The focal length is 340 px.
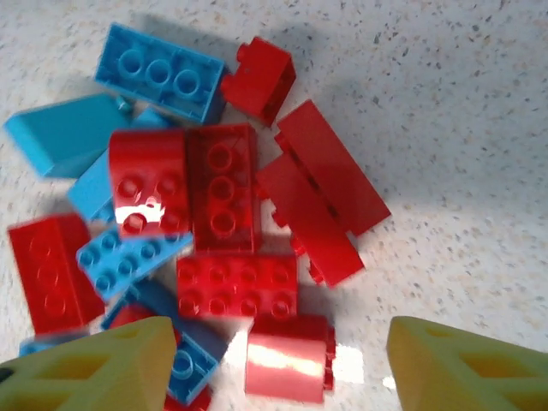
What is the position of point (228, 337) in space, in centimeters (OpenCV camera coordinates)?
(-2.7, 7.4, 19.3)

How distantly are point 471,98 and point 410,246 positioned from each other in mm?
81

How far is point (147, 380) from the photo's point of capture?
0.249 feet

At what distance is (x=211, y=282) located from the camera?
171 mm

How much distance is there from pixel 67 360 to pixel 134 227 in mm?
88

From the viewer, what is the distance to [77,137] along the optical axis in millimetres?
163

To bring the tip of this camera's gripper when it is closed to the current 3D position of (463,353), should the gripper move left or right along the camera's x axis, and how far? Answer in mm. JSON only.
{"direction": "right", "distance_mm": 38}

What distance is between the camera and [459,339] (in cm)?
7.4

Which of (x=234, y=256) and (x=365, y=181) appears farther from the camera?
(x=234, y=256)

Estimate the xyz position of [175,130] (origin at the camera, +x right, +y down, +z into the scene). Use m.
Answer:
(-0.046, -0.036, 0.154)

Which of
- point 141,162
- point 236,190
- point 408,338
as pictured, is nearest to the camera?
point 408,338

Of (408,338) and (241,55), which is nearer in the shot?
(408,338)

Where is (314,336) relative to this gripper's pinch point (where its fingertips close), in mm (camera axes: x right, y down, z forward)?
(17, 26, 66)

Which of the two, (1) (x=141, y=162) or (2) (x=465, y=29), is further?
(2) (x=465, y=29)

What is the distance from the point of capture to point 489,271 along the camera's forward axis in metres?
0.172

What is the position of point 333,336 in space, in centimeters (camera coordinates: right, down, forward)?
(3.0, 6.5, 17.0)

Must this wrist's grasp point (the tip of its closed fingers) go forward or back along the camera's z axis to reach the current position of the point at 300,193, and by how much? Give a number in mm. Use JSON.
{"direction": "forward", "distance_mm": 59}

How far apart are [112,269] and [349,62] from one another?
0.168 metres

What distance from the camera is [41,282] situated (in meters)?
0.184

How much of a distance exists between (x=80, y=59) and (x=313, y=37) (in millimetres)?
138

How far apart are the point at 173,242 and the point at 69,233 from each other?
0.212 ft

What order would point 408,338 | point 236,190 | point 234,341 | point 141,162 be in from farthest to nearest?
1. point 234,341
2. point 236,190
3. point 141,162
4. point 408,338

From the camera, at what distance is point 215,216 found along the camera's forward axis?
167mm

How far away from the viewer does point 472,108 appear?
169 millimetres

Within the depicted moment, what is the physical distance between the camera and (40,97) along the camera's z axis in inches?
7.94

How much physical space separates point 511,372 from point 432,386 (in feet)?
0.050

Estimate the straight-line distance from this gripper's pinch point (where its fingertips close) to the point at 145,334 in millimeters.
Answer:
35
